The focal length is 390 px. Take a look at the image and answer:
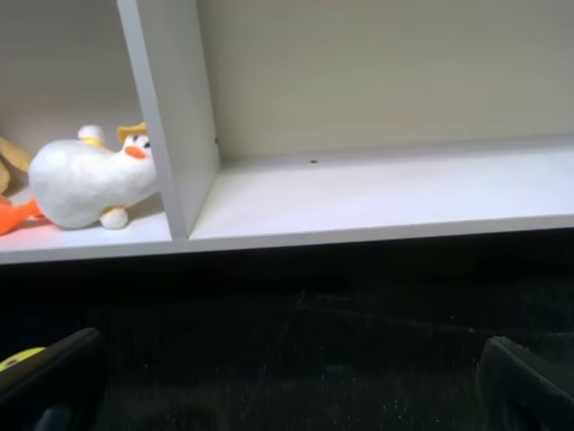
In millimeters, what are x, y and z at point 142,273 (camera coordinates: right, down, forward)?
(-158, 64, 430)

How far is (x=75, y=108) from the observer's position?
431 millimetres

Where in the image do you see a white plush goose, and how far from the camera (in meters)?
[92,181], 0.317 meters

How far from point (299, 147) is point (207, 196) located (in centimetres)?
15.0

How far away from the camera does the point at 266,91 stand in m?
0.455

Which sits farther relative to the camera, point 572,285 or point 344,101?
point 344,101

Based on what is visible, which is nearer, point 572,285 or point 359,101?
point 572,285

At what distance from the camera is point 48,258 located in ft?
1.056

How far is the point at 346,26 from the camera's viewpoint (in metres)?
0.426

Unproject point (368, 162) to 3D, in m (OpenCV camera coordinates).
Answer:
(0.094, -0.061, 0.449)

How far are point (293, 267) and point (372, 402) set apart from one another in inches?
6.61

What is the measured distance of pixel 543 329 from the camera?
1.004ft

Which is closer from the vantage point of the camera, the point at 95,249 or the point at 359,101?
the point at 95,249

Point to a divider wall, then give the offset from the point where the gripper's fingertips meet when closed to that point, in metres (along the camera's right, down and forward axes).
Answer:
(171, 120), offset (-0.089, -0.104, 0.200)

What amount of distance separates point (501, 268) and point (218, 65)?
36.6 centimetres

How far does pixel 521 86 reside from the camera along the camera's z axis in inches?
18.06

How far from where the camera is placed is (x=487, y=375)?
0.092 m

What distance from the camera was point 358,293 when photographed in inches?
14.31

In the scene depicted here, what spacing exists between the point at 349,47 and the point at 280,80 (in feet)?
0.279
